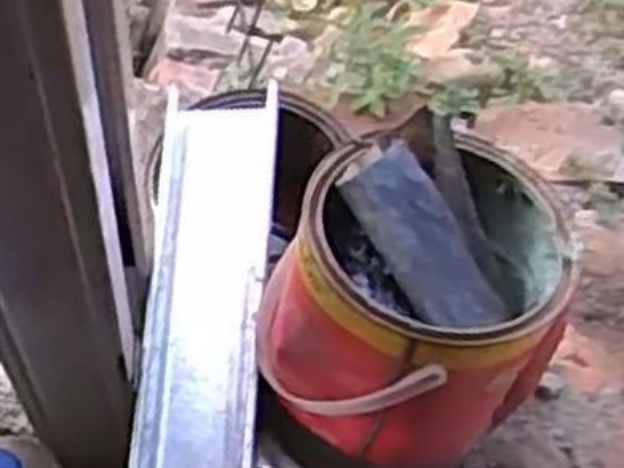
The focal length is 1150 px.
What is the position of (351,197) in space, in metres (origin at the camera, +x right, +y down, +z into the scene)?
(0.021, -0.019, 0.617)

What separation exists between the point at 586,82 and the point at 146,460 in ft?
2.170

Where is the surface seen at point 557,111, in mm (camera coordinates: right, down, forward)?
(223, -110, 1091)

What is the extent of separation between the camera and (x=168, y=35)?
120.5 cm

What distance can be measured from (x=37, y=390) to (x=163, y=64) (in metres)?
0.575

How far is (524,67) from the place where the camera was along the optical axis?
1.158m

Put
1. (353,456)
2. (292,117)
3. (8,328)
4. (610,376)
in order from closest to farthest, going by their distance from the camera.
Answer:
(8,328)
(353,456)
(292,117)
(610,376)

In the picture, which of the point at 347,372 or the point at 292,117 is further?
the point at 292,117

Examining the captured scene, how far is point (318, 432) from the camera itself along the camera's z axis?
67.8 centimetres

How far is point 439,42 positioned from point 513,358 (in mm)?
630

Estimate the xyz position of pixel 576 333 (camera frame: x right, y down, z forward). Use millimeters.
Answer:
(218, 83, 970)

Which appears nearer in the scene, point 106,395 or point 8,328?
point 8,328

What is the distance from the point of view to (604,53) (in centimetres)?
118.6

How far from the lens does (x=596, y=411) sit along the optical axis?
0.936m

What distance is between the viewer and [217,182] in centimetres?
81.1

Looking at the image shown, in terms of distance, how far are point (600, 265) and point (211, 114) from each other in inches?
15.29

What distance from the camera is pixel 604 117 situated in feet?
3.627

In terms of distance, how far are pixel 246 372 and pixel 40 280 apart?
0.216 meters

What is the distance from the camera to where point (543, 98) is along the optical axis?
3.749 feet

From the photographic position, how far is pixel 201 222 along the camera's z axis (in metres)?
0.795

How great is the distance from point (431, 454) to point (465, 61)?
557 mm

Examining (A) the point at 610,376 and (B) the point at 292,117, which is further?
(A) the point at 610,376

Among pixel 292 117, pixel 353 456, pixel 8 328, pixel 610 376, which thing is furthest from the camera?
pixel 610 376
